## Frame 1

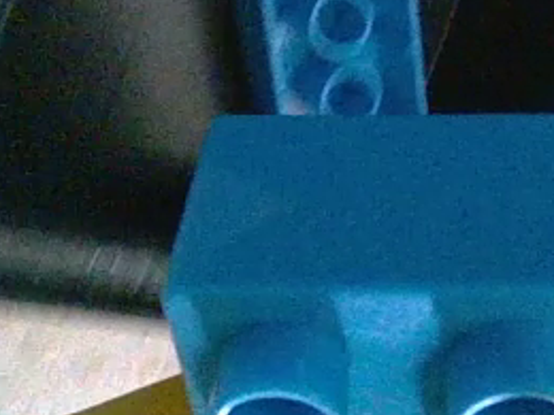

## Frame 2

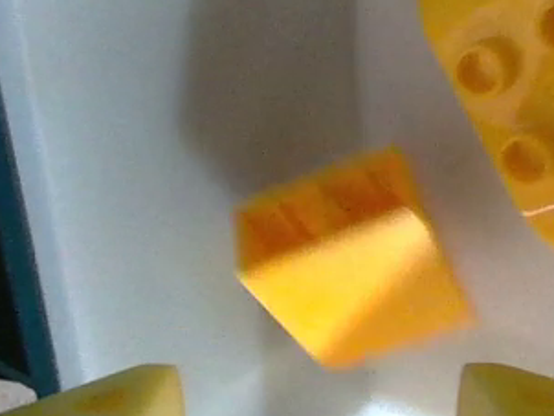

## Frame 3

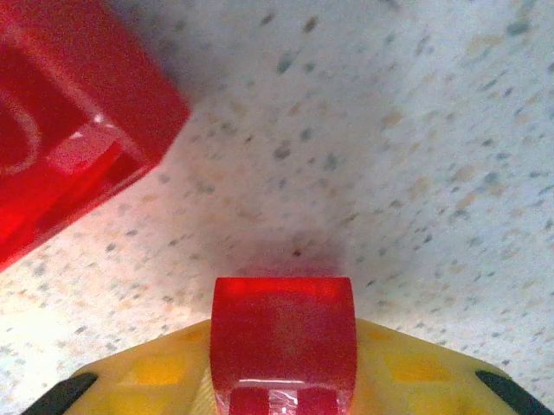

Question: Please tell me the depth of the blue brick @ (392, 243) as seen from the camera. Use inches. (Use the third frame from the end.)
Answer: About 2.5 inches.

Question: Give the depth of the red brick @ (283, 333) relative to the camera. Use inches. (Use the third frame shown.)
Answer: About 2.7 inches.

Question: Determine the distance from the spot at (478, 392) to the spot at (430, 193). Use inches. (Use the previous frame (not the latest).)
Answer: About 2.9 inches.

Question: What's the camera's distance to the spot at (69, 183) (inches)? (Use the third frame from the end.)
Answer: About 6.8 inches.

